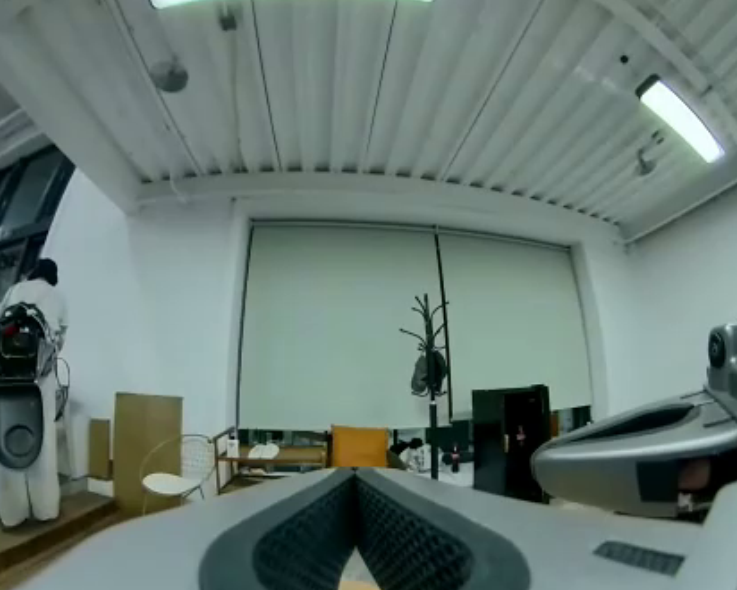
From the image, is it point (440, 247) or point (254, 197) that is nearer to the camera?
point (254, 197)

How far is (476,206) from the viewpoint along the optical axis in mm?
2402

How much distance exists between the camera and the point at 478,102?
166.7cm

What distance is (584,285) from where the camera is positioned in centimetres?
262.1

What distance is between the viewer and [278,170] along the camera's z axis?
2190 millimetres

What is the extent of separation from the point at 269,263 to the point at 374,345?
1.124 m

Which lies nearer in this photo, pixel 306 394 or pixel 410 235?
pixel 306 394

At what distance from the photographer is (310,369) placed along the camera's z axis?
1.988 m

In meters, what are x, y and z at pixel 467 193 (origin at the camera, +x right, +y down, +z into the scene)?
(0.914, -0.951, 2.431)

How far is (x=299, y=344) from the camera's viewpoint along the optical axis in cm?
204.0

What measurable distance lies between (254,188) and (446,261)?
5.832 feet

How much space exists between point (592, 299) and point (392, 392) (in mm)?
2415

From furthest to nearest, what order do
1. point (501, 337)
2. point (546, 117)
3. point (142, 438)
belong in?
1. point (501, 337)
2. point (546, 117)
3. point (142, 438)

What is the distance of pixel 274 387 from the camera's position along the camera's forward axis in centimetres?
190.4

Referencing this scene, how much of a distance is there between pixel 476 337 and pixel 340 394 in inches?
50.28

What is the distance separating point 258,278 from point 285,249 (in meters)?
0.340

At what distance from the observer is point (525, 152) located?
2.060 meters

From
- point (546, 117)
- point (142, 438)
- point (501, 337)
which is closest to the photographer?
point (142, 438)

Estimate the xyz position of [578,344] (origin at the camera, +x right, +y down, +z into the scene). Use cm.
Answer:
(224.5, 45.1, 246.8)

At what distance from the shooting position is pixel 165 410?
1.530 metres

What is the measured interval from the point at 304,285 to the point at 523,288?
2091mm

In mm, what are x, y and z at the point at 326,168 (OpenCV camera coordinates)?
(-354, -1108, 2292)

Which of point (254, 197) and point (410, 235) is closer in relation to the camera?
point (254, 197)
